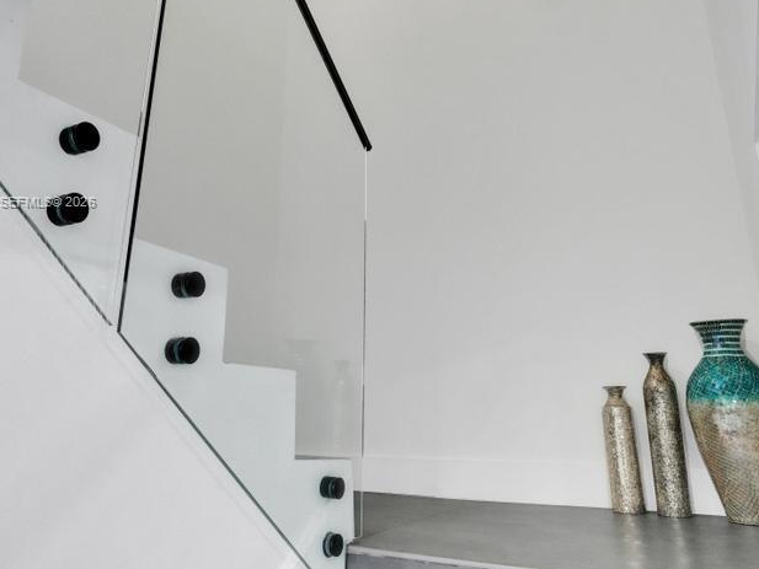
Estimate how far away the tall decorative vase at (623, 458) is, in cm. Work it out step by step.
Edges: (612, 385), (630, 515)
True size ≈ 41.7 cm
Size in pixels = √((630 − 612)² + (515 − 385)²) = 131 px
Focal length ≈ 560 px
Distance = focal length × true size ÷ size in pixels = 560 × 41.7 ÷ 131 = 178.3 cm
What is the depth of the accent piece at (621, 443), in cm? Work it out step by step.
Edges: (612, 385), (630, 515)
True size ≈ 41.8 cm
Size in pixels = √((630 − 612)² + (515 − 385)²) = 131 px
Distance = focal length × true size ÷ size in pixels = 560 × 41.8 ÷ 131 = 178.7 cm
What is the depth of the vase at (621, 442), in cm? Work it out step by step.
Edges: (612, 385), (629, 515)
True size ≈ 41.8 cm
Size in pixels = √((629 − 612)² + (515 − 385)²) = 131 px
Distance = focal length × true size ÷ size in pixels = 560 × 41.8 ÷ 131 = 178.7 cm
